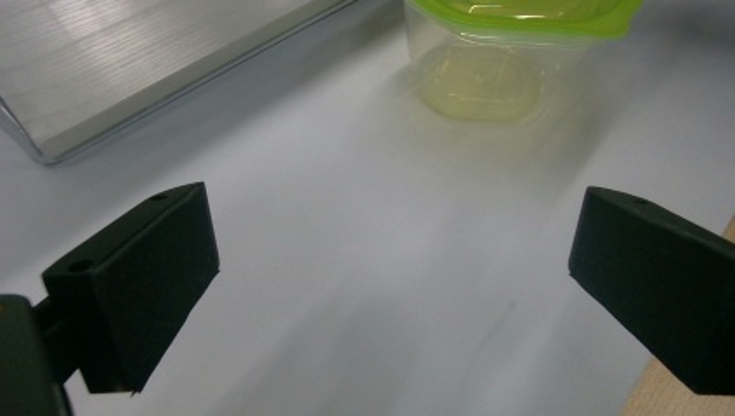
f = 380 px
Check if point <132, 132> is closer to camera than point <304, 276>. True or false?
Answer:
False
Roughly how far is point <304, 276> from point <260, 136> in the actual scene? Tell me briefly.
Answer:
Looks like 81 millimeters.
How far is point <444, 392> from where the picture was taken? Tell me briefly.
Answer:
About 126 millimeters.
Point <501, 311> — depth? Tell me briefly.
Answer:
Estimated at 141 millimeters.
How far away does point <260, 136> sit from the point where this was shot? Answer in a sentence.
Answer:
Its depth is about 190 millimeters.
